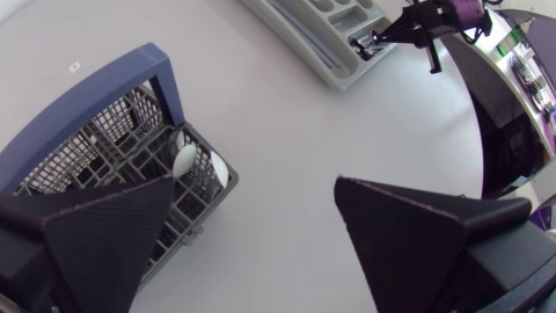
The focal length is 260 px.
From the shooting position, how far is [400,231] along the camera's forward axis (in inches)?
2.67

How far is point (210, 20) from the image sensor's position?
393 millimetres

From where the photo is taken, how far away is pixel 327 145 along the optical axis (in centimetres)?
37.8

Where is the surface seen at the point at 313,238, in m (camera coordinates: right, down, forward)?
(0.046, 0.106, 0.326)

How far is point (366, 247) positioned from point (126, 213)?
79 mm

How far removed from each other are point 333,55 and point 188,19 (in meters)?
0.263

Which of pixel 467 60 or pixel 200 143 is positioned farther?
pixel 467 60

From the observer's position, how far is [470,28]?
29.5 cm

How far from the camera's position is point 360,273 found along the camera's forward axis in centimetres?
32.9

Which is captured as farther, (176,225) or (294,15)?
(294,15)

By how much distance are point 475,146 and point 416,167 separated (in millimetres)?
257

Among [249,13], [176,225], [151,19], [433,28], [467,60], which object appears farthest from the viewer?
[467,60]

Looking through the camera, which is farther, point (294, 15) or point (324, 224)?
point (294, 15)

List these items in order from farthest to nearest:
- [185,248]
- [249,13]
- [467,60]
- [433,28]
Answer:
[467,60] → [249,13] → [433,28] → [185,248]

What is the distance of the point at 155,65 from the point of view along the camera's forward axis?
0.114 meters

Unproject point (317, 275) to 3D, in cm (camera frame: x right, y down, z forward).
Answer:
(5.3, 15.4, 31.2)

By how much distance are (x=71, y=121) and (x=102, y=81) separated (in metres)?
0.025

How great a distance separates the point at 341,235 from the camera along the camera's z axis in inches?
13.33

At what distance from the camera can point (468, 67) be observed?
1.652 m

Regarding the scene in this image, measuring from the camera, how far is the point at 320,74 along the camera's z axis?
402 mm

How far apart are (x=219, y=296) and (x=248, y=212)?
10.9cm

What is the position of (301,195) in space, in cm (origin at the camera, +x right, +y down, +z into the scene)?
(3.1, 5.1, 34.1)

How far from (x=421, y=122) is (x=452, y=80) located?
246 millimetres
